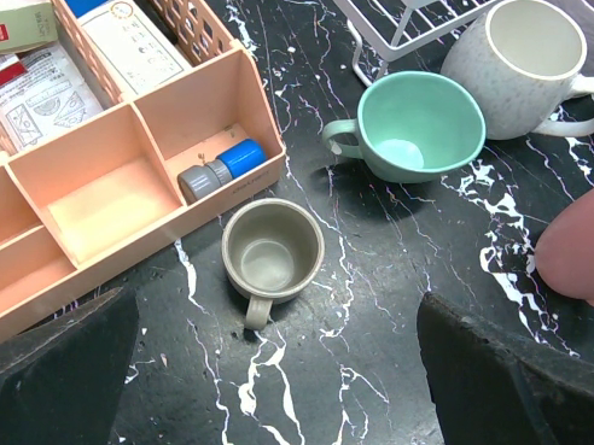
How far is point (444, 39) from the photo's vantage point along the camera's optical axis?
0.459m

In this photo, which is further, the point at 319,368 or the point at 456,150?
the point at 456,150

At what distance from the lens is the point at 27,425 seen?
0.083 meters

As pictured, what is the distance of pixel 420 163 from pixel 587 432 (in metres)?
0.344

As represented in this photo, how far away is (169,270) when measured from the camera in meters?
0.342

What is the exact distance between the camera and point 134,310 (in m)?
0.147

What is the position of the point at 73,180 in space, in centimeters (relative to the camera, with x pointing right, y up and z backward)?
(-15.0, 2.8, -31.3)

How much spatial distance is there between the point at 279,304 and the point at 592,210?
0.217 metres

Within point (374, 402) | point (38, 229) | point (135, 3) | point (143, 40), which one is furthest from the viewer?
point (135, 3)

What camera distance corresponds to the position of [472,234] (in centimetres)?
38.6

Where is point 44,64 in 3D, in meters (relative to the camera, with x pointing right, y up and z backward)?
(-0.198, 0.124, -0.366)

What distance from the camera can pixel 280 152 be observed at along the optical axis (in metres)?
0.349

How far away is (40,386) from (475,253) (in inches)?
13.74

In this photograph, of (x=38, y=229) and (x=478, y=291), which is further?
(x=478, y=291)

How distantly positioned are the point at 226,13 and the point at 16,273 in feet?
0.940

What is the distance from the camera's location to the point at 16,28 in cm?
33.9

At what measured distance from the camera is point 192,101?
32.7cm

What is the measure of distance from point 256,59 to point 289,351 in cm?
25.3

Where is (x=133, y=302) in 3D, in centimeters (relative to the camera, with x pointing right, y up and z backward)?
(-5.1, -2.5, -14.6)

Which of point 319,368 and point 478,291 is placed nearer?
point 319,368

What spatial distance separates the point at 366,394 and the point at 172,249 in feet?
0.574

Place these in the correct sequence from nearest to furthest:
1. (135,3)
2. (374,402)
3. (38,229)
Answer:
(38,229)
(374,402)
(135,3)

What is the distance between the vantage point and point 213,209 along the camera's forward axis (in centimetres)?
34.5
